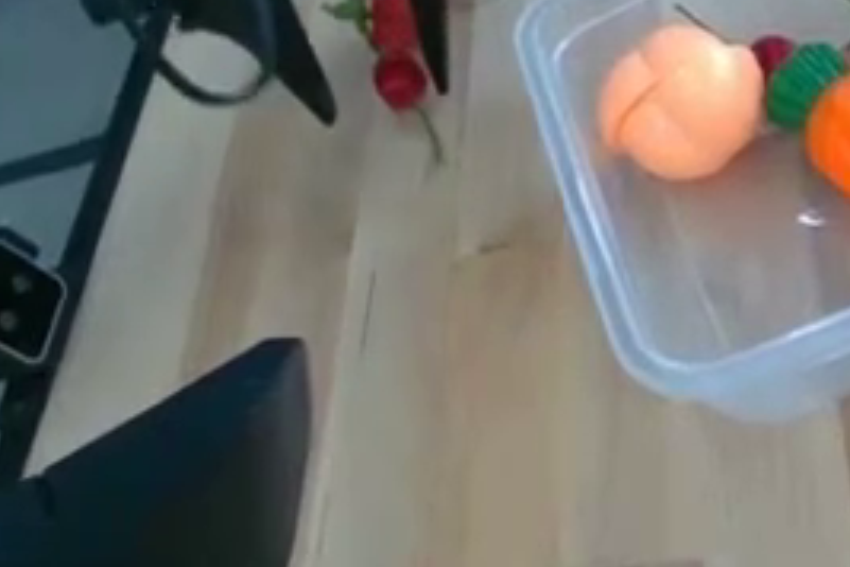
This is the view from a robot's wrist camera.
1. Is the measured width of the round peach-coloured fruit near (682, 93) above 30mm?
Yes.
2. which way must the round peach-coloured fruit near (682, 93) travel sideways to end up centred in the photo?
Left.
